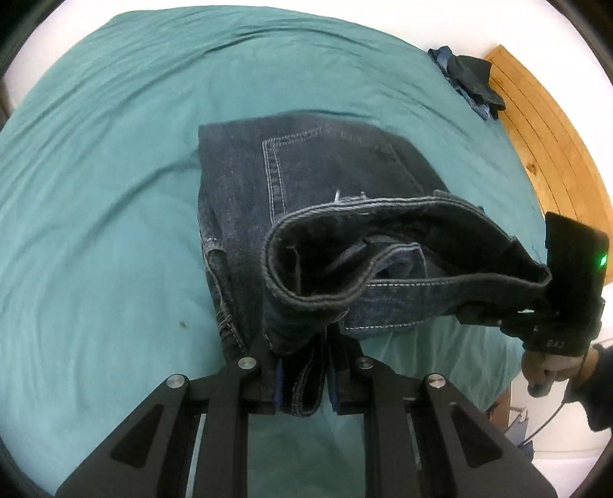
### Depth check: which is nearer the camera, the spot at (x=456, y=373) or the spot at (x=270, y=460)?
That's the spot at (x=270, y=460).

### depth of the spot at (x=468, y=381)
The spot at (x=468, y=381) sits about 210 mm away.

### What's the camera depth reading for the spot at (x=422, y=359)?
Roughly 201 mm.

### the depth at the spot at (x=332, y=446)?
Roughly 152 mm from the viewpoint.

